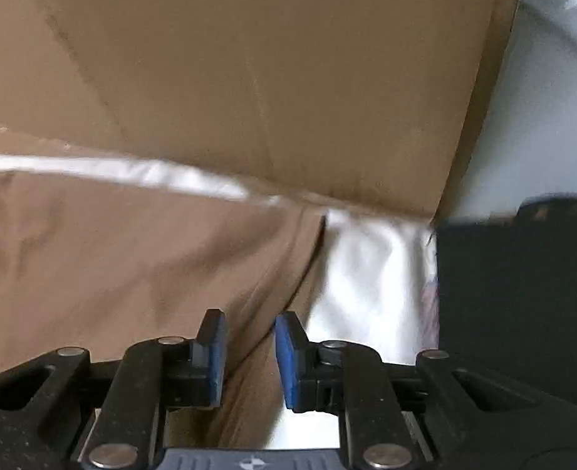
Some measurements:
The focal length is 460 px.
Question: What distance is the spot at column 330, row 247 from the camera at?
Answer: Depth: 26.0 cm.

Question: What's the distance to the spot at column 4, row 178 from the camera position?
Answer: 30.8 cm, roughly.

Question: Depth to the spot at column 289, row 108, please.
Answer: About 25.5 cm from the camera.

